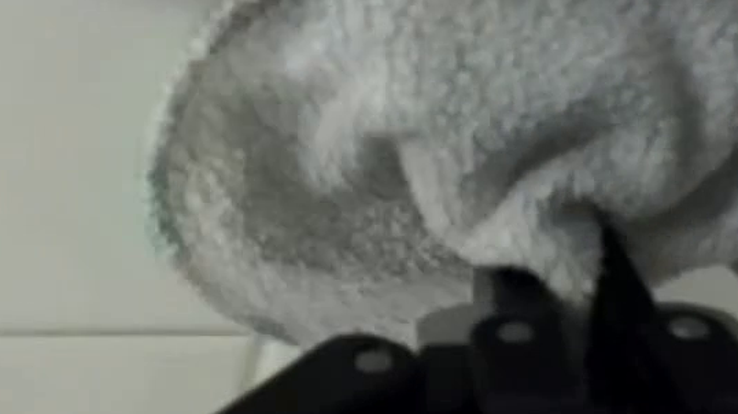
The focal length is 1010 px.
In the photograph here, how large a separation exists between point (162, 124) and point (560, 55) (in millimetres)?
58

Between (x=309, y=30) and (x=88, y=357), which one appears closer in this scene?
(x=309, y=30)

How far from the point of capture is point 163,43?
0.444 feet

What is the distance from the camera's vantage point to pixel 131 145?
5.84 inches

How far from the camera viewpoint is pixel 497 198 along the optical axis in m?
0.15

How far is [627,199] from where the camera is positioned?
0.15 meters

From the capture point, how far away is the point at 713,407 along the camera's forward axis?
0.11m

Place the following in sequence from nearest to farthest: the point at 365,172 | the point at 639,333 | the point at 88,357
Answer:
1. the point at 639,333
2. the point at 365,172
3. the point at 88,357

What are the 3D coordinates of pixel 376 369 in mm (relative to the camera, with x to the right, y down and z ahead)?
(1, 19, 118)

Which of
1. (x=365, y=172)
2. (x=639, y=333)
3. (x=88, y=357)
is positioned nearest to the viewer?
(x=639, y=333)

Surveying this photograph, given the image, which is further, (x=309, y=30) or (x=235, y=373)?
(x=235, y=373)

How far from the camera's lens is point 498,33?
5.57 inches

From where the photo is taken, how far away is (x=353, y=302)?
0.572ft

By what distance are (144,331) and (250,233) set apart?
34mm

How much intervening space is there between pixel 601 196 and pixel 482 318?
0.03 metres

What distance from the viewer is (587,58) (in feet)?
0.47

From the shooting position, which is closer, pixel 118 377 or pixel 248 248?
pixel 248 248

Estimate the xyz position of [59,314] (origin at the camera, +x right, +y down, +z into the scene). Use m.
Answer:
(-0.053, 0.019, 0.175)

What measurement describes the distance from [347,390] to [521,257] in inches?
1.83

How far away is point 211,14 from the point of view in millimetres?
133

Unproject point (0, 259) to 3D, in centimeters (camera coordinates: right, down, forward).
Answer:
(-5.9, 0.8, 16.2)

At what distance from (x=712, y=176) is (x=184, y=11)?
0.294 feet
